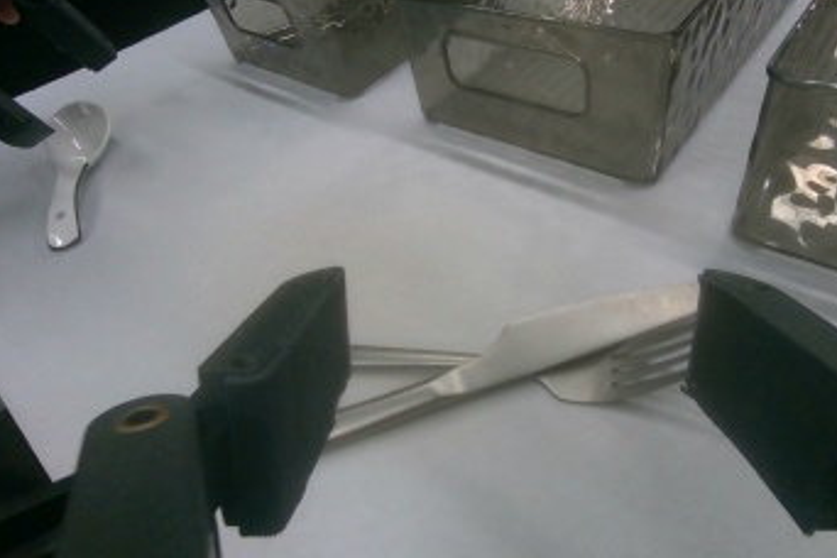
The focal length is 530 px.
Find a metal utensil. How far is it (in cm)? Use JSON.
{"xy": [571, 331], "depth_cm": 20.5}
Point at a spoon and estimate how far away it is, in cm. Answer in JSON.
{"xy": [77, 143], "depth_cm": 36.0}
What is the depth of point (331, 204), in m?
0.287
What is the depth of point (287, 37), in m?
0.355
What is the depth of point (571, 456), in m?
0.178
